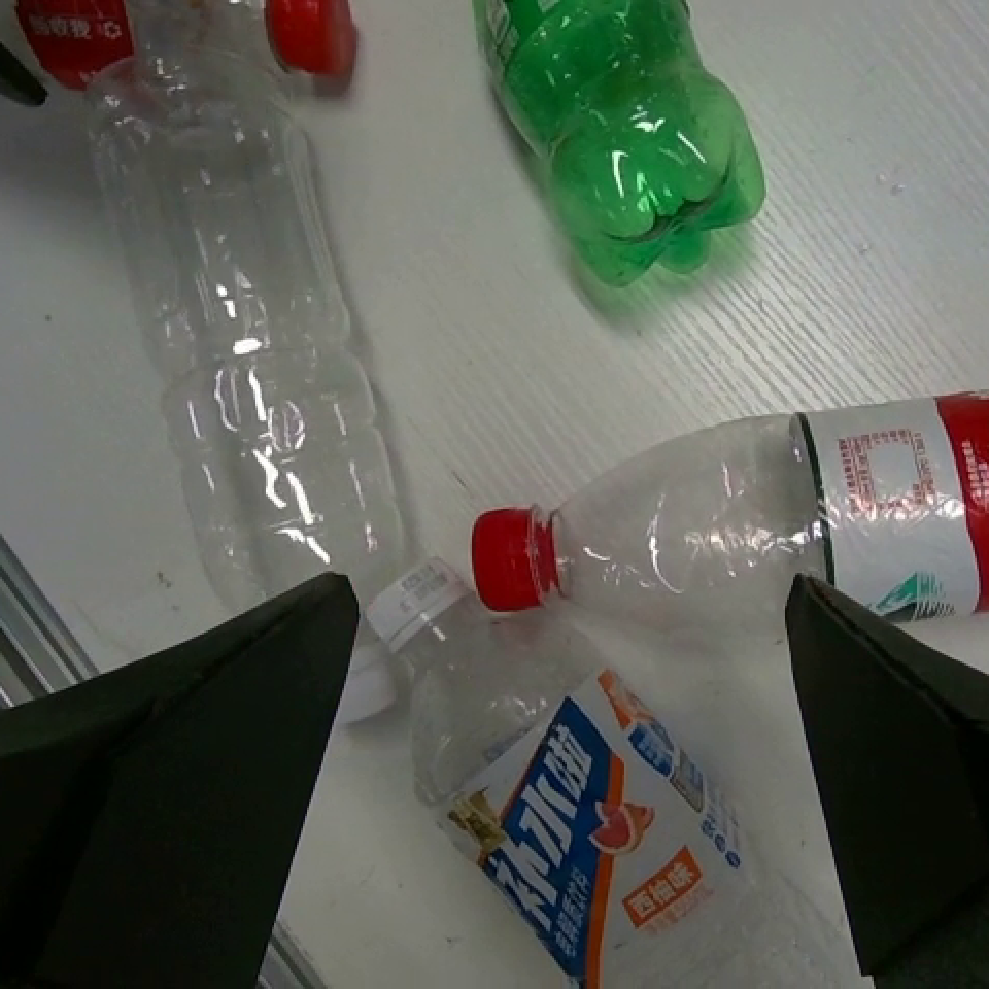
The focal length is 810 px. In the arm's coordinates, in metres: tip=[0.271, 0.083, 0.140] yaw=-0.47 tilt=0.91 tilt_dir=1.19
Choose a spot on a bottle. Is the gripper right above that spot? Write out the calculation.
Bottle: at (641, 143)
Going straight down, the gripper lands at: (615, 570)
Gap right in the image ~ 0.007 m
Gap up in the image ~ 0.118 m
Image right, in the arm's axes = (cos(yaw), sin(yaw)) = (cos(-0.47), sin(-0.47)) = (0.892, -0.453)
Image up, in the arm's axes = (-sin(yaw), cos(yaw)) = (0.453, 0.892)
Move = gap right * image right + gap up * image up = 0.007 * (0.892, -0.453) + 0.118 * (0.453, 0.892) = (0.060, 0.102) m
Goal = tip + move = (0.271, 0.083) + (0.060, 0.102) = (0.331, 0.185) m
Length of the move = sqrt(0.060**2 + 0.102**2) = 0.118 m
Lined up (within 0.02 m)? 0.118 >= 0.02, so no
